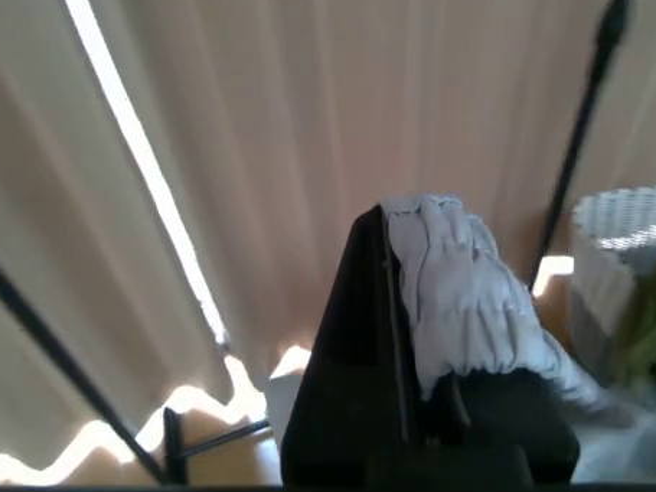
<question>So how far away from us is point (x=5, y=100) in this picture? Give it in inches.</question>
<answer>Depth: 24 in.</answer>
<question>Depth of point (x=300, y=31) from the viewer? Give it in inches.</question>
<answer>Looks like 26 in.</answer>
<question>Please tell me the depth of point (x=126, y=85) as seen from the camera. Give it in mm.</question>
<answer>The camera is 585 mm from point (x=126, y=85).</answer>
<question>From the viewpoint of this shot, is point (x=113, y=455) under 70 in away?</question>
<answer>Yep</answer>
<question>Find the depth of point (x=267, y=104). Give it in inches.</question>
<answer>Approximately 27 in.</answer>
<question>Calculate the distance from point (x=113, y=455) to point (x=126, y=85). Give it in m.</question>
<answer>0.84 m</answer>
